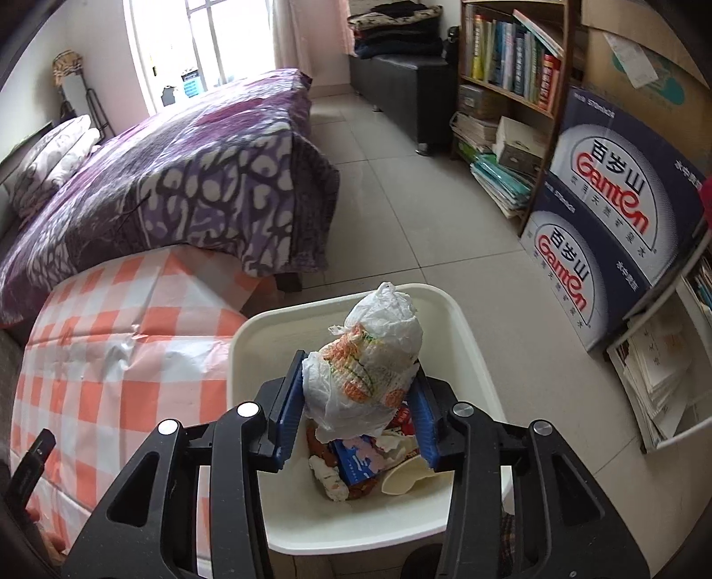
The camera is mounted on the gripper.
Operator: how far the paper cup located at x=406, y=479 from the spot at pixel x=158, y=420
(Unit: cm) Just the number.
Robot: 31
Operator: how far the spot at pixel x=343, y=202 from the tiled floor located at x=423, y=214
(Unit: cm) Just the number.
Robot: 24
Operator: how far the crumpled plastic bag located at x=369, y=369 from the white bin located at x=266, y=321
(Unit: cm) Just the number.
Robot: 19
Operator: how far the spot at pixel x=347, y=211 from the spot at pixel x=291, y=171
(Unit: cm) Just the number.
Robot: 40
